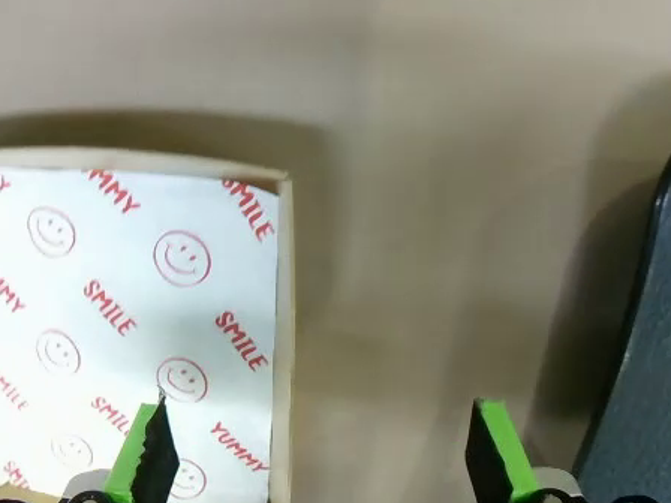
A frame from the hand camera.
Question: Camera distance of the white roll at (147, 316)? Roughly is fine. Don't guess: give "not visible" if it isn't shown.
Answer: not visible

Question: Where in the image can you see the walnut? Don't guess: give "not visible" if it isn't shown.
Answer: not visible

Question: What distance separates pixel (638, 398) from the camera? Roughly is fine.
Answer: Around 6 inches

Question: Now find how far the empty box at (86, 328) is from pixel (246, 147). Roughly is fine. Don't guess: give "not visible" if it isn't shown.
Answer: Around 3 inches

